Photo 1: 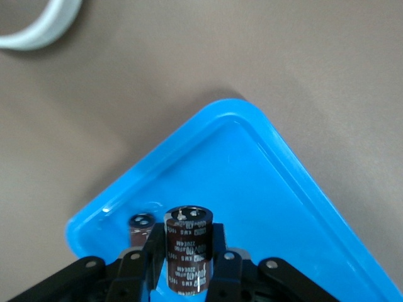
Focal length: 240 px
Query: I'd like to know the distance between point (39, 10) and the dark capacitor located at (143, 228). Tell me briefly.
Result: Looks like 23.6 cm.
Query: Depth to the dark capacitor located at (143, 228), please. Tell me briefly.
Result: About 25.7 cm.
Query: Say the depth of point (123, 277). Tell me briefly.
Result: About 9.5 cm from the camera.
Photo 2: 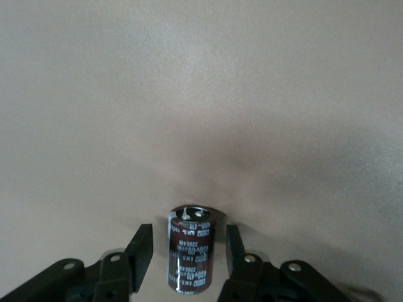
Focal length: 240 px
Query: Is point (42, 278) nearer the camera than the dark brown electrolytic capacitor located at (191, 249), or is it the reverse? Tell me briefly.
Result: point (42, 278)
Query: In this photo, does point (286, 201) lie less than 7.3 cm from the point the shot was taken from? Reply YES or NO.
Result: NO.
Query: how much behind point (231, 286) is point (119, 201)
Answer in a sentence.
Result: Depth difference is 8.5 cm.
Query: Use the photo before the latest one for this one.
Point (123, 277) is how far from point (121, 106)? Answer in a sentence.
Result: They're about 18.9 cm apart.
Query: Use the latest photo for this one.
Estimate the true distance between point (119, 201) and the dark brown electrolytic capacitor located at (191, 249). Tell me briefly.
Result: ~6.8 cm
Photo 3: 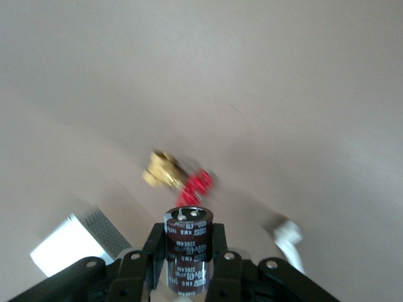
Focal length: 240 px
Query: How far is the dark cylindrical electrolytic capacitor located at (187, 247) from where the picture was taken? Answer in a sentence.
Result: I'd say 14.2 cm.
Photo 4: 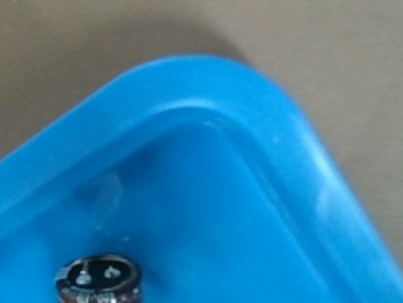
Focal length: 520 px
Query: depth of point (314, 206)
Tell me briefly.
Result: About 14.6 cm from the camera.
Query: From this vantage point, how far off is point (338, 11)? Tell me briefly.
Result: 16.1 cm, roughly.
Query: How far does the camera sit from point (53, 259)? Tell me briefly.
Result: Maybe 18.5 cm.
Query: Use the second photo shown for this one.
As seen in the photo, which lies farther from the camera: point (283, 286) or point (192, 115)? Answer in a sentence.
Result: That's point (192, 115).
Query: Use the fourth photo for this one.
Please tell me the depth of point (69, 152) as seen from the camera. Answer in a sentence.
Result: Its depth is about 14.2 cm.
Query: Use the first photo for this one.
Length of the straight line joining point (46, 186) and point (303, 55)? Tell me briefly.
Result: roughly 31.6 cm
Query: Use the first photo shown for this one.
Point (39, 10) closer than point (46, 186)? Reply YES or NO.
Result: YES.
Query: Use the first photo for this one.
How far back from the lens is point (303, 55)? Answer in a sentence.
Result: I'd estimate 21.0 cm.
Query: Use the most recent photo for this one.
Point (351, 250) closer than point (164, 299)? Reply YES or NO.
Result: YES.
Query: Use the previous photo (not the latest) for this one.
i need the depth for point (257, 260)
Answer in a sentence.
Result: I'd estimate 29.8 cm.
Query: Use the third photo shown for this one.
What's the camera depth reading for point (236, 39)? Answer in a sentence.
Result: Point (236, 39) sits about 25.3 cm away.
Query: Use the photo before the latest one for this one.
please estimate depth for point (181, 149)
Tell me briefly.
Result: Estimated at 28.7 cm.
